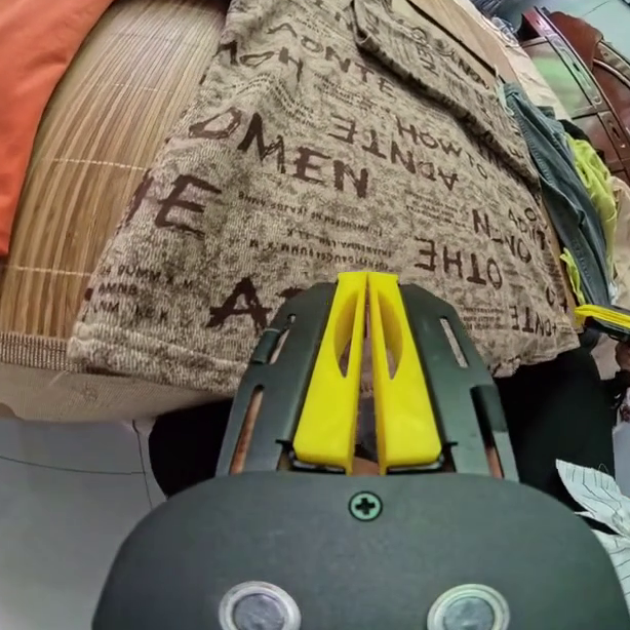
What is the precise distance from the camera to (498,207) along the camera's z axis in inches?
13.67

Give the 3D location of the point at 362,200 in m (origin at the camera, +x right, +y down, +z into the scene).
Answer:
(0.039, -0.098, 0.232)

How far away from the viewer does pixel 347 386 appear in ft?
0.26

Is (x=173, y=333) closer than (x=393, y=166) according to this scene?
Yes

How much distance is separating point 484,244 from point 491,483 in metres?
0.33

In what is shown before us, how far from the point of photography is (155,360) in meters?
0.13

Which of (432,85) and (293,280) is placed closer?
(293,280)

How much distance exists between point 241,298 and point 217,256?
2.8cm

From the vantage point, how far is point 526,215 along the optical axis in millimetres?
393

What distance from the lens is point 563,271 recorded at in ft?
1.54

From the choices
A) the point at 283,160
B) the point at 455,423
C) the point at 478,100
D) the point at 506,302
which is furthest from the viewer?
the point at 478,100

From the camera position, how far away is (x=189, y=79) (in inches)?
6.92

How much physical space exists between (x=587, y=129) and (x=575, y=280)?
117.4cm

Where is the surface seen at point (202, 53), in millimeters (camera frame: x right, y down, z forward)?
(-113, -222, 182)

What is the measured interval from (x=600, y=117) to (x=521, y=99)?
1002mm

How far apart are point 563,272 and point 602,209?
0.732 feet

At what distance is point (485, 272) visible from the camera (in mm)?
294

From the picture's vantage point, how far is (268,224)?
0.607 feet

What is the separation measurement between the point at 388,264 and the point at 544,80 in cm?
179.3

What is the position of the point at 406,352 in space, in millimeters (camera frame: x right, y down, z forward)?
(28, 12, 85)

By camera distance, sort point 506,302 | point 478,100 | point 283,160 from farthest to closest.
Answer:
point 478,100 → point 506,302 → point 283,160

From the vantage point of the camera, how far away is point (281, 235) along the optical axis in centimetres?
18.9

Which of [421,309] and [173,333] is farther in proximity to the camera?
[173,333]
